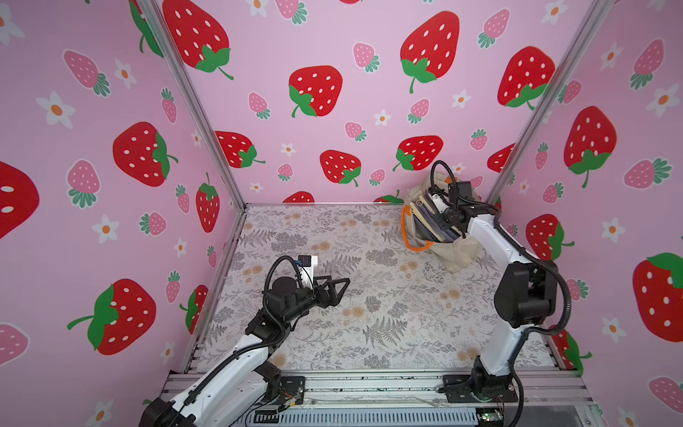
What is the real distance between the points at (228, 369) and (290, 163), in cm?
82.1
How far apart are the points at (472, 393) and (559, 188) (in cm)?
69.6
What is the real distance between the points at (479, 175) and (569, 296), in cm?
84.3
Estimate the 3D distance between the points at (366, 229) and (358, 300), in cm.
33.2
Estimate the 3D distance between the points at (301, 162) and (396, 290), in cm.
65.3
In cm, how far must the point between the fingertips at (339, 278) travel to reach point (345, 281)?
5.4
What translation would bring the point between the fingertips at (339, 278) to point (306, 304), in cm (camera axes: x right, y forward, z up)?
-8.2, -9.8, -4.9
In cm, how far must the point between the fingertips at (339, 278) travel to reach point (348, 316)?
20.3
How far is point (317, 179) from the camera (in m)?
1.176
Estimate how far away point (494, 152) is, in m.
1.071
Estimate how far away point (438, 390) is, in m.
0.747
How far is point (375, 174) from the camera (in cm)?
115.3
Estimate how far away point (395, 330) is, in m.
0.872
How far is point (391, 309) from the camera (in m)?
0.916
